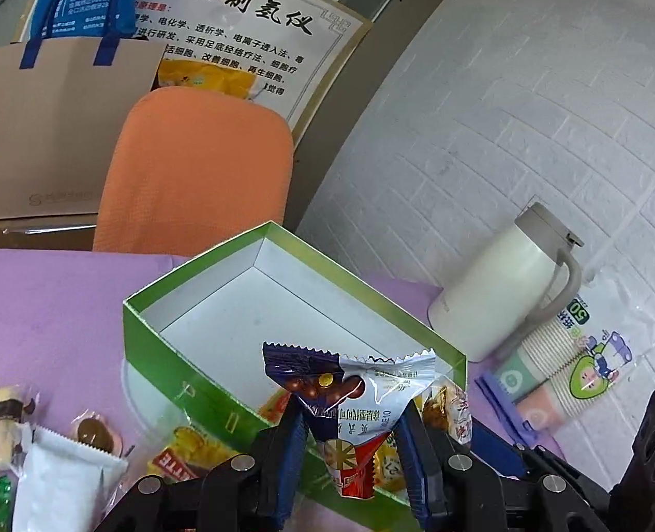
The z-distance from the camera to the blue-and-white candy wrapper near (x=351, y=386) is 10 cm.
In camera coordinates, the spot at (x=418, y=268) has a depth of 67 cm.
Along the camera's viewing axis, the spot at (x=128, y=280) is 29 cm out.
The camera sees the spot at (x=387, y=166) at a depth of 79 cm.
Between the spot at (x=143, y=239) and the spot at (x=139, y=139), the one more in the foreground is the spot at (x=139, y=139).
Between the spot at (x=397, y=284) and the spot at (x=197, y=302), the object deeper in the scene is the spot at (x=397, y=284).
